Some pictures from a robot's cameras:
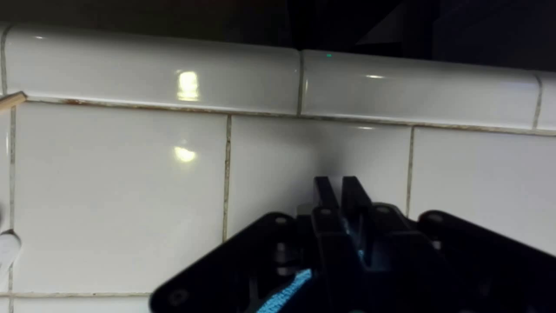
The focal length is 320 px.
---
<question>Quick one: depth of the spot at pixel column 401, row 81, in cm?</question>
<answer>19.1</answer>
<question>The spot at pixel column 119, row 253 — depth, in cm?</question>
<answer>17.6</answer>
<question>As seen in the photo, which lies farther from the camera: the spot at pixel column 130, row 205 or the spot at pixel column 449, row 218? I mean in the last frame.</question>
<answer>spot at pixel column 130, row 205</answer>
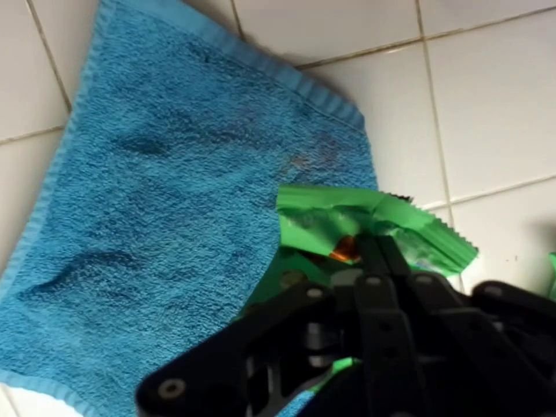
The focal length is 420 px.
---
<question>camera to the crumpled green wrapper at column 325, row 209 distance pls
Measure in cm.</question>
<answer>16.9</answer>
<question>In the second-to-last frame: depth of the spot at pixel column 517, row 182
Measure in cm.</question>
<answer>20.2</answer>
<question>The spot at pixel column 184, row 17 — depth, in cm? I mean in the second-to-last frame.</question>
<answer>98.9</answer>
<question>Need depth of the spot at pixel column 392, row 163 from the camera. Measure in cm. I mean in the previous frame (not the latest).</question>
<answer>19.3</answer>
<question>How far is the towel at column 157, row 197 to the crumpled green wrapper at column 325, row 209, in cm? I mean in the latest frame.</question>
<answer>13.5</answer>
